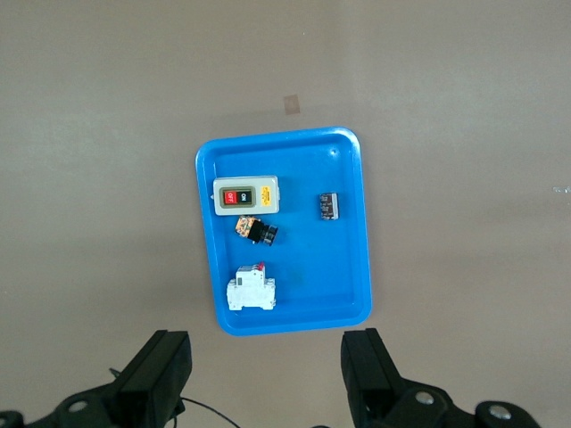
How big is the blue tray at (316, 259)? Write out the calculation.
Physical span: about 32.6 cm
Edge pixels: (275, 134), (295, 330)
Apparent span = sqrt((295 - 275)^2 + (330 - 134)^2) = 197 px
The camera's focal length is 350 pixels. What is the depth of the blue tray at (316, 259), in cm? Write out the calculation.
Distance = focal length * physical span / apparent span = 350 * 32.6 / 197 = 57.9 cm
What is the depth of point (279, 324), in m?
0.59
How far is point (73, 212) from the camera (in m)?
0.59
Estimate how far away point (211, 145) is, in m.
0.55
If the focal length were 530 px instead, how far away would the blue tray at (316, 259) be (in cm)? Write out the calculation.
Distance = focal length * physical span / apparent span = 530 * 32.6 / 197 = 87.7 cm
